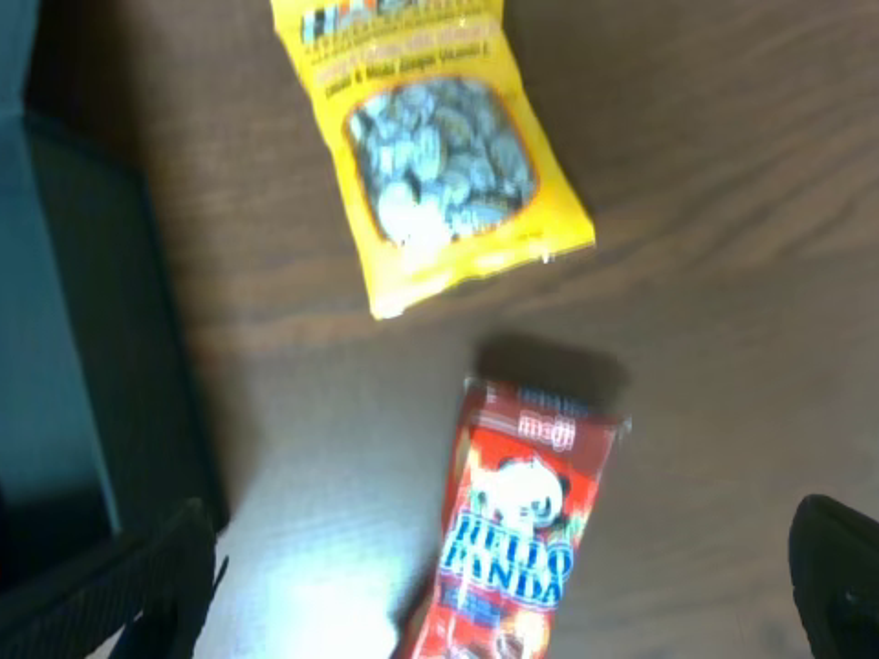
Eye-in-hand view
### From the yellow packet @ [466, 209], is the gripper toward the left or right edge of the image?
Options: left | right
right

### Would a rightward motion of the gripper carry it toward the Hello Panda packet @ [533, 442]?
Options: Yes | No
Yes

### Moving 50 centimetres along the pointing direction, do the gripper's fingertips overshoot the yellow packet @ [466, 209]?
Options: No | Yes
Yes

